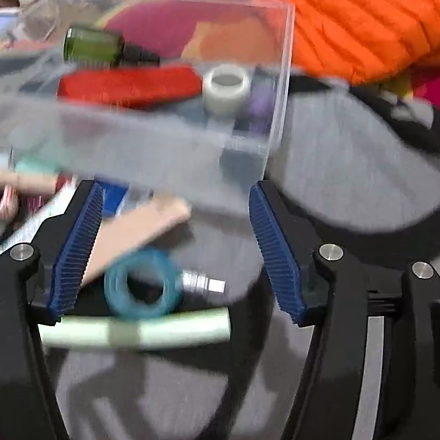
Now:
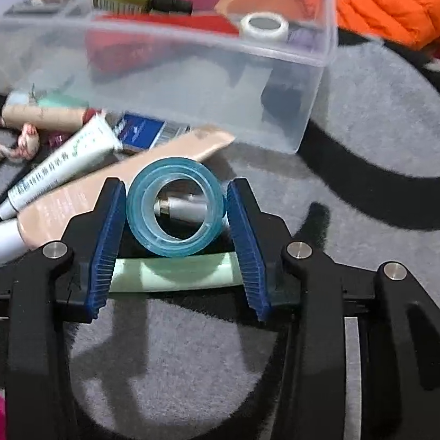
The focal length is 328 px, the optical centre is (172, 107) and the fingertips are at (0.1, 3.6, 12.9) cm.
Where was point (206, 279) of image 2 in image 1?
[178, 336]
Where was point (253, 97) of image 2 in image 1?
[212, 161]
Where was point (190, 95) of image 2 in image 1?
[153, 159]
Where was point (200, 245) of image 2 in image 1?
[165, 308]
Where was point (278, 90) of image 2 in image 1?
[234, 155]
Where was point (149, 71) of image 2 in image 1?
[115, 134]
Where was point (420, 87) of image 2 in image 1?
[383, 136]
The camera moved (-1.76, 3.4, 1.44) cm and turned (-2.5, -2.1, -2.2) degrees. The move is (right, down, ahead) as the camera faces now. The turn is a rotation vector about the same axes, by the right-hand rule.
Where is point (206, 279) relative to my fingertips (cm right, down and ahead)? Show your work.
Match in image 1: (178, 336)
Lens distortion: too large to triangulate
Depth by eye ≈ 12.4 cm
Right of the camera ≈ 1.4 cm
Down from the camera ≈ 7.2 cm
From the fingertips = (right, down, depth) − fingertips = (1.4, 7.2, 12.4) − (0.1, 3.6, 12.9) = (1.3, 3.6, -0.5) cm
Between the fingers? no
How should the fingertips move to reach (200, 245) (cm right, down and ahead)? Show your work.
Match in image 1: (165, 308)
Lens distortion: too large to triangulate
Depth by eye ≈ 11.6 cm
Right of the camera ≈ 1.0 cm
Down from the camera ≈ 5.2 cm
From the fingertips = (right, down, depth) − fingertips = (1.0, 5.2, 11.6) − (0.1, 3.6, 12.9) = (0.9, 1.6, -1.3) cm
Between the fingers? maybe
